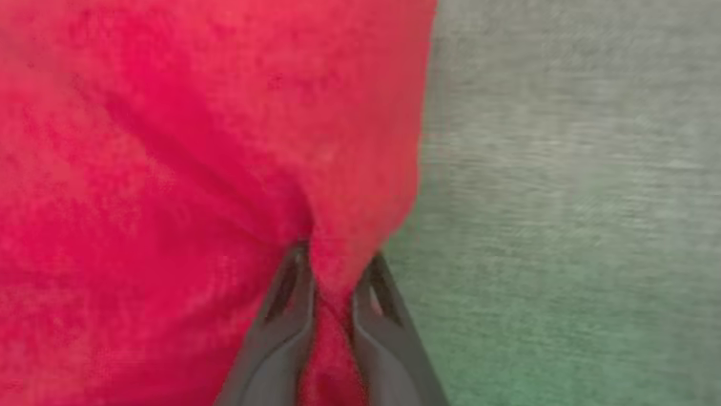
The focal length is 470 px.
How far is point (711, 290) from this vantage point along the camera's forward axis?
10.8 cm

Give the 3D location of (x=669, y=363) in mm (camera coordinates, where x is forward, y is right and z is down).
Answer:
(109, 68, 35)

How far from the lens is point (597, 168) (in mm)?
112

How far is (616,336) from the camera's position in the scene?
0.365ft

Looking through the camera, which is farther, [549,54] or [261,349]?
[549,54]

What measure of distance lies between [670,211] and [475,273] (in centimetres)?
4.5

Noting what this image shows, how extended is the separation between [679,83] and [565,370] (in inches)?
2.76

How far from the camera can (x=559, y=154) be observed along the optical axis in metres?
0.113

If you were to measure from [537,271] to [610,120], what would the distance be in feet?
0.127

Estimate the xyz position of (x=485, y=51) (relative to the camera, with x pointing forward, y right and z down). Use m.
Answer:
(0.116, 0.031, -0.037)

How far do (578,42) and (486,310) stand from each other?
67 millimetres

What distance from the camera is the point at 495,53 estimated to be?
0.116 m

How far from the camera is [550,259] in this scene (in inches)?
4.47

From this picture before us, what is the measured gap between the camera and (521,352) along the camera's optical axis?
0.376 feet

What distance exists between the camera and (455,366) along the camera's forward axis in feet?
0.385

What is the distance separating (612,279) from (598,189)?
20 millimetres

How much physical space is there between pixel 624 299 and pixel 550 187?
0.029 metres

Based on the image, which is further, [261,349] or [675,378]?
[675,378]

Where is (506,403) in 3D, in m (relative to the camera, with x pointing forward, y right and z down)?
(0.116, 0.034, 0.046)

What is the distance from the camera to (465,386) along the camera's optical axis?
11.7 centimetres

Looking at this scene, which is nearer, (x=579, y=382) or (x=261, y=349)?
(x=261, y=349)
